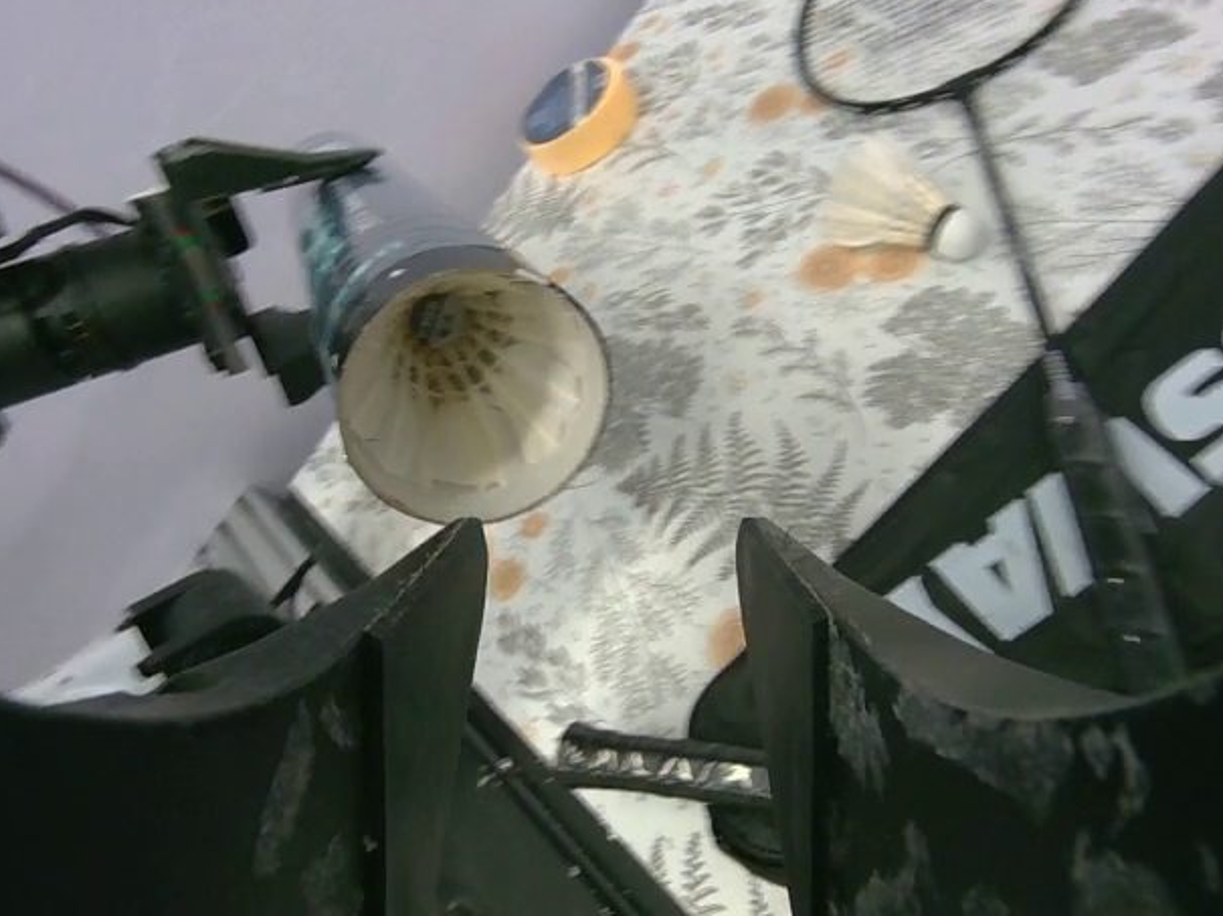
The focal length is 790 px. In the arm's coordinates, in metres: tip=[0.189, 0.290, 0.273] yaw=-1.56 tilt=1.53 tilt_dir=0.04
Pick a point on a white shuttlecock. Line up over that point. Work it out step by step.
White shuttlecock: at (474, 389)
Going straight down, the gripper lands at: (965, 801)
Offset right in the picture: about -0.050 m
Offset up in the picture: about 0.070 m
Picture right, in the arm's axes = (cos(yaw), sin(yaw)) = (cos(-1.56), sin(-1.56)) = (0.011, -1.000)
Picture up, in the arm's axes = (-sin(yaw), cos(yaw)) = (1.000, 0.011)
Move = offset right * picture right + offset up * picture up = -0.050 * (0.011, -1.000) + 0.070 * (1.000, 0.011) = (0.069, 0.051) m
New position = tip + move = (0.189, 0.290) + (0.069, 0.051) = (0.258, 0.341) m
Distance to move = sqrt(0.069^2 + 0.051^2) = 0.086 m
Lined up before moving (within 0.02 m)? 0.086 >= 0.02, so no
